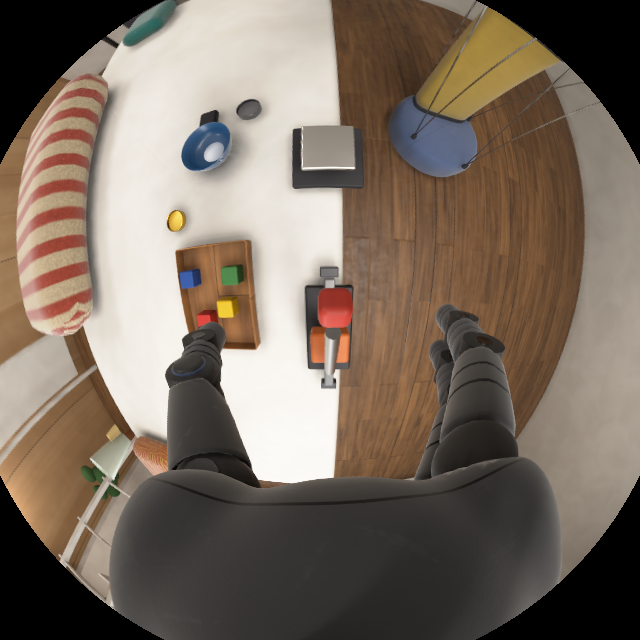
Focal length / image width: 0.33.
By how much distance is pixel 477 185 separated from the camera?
949 millimetres

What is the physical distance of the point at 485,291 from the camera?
3.951 ft

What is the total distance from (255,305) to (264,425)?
39.0 centimetres

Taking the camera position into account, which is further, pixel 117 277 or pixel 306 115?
pixel 117 277

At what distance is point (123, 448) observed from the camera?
0.684 metres

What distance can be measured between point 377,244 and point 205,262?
3.181 ft

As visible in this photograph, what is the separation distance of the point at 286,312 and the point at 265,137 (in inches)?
15.67

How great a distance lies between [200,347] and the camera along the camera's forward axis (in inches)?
4.27

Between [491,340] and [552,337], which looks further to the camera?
[552,337]

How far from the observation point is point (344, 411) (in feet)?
5.152

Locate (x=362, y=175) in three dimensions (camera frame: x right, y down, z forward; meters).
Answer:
(0.083, -0.281, 0.345)

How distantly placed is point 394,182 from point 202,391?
4.338 ft

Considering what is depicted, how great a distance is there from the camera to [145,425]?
670mm

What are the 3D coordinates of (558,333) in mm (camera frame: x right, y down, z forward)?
(2657, 150, 1307)

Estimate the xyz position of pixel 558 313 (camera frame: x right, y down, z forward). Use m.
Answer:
(2.492, -0.068, 1.229)

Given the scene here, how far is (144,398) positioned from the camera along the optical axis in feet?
1.971

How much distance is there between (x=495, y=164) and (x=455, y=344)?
5.901ft

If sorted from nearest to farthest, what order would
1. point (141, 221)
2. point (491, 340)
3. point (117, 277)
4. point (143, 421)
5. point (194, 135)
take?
point (491, 340) < point (194, 135) < point (141, 221) < point (117, 277) < point (143, 421)

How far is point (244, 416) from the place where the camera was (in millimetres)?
588

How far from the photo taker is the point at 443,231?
3.562 feet

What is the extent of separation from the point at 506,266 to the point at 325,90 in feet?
5.296

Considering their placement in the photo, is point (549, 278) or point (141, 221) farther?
point (549, 278)

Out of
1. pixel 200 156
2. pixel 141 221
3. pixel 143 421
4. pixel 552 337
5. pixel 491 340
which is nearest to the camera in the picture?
pixel 491 340
